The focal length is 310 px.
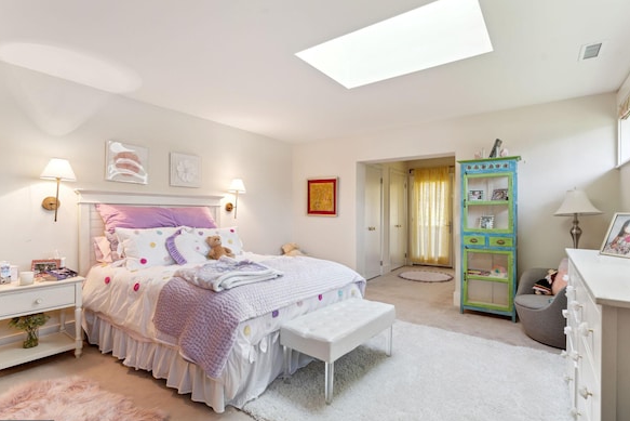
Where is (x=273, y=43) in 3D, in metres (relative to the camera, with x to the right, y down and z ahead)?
(-0.30, -1.23, 2.35)

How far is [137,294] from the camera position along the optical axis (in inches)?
93.6

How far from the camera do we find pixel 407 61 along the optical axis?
2.77 m

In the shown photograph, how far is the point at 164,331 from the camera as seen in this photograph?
2111 millimetres

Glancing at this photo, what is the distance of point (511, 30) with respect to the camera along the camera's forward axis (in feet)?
6.97

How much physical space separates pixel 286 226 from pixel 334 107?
2494 mm

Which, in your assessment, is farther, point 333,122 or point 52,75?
point 333,122

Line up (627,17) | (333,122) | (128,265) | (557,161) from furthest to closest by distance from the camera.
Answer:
(333,122)
(557,161)
(128,265)
(627,17)

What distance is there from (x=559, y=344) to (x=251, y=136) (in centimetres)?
449

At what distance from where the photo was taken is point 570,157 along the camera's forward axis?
3.38 meters

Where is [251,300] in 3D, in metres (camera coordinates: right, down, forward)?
(-0.41, 0.58, 2.03)

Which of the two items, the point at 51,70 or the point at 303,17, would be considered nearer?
the point at 303,17

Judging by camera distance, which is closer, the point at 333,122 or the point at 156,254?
the point at 156,254

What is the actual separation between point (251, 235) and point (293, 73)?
8.89ft

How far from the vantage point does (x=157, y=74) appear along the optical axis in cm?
289

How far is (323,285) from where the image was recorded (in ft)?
8.50

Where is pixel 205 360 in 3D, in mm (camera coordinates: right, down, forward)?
(-635, 878, 1842)

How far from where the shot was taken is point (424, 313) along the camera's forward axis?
373 cm

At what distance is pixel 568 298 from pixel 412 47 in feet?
7.34

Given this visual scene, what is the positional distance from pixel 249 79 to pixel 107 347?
267 cm

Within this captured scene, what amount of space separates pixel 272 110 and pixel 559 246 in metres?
3.68

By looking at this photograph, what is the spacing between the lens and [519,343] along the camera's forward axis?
2813 mm

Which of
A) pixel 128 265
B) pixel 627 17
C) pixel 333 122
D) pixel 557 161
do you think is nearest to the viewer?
pixel 627 17
